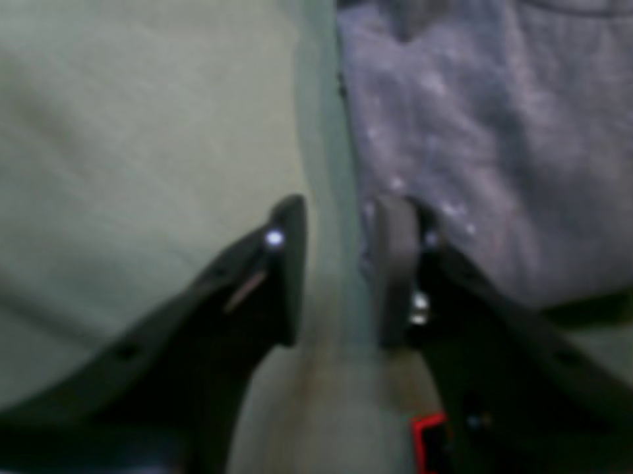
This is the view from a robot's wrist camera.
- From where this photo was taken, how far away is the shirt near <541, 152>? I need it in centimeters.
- 13.4 cm
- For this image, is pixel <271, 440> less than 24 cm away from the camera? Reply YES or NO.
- YES
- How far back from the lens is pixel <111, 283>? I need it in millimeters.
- 130 mm
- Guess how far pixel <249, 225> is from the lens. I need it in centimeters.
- 14.3 cm
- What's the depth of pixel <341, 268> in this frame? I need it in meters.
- 0.150 m
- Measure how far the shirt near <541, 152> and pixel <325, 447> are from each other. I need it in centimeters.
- 14.6 cm
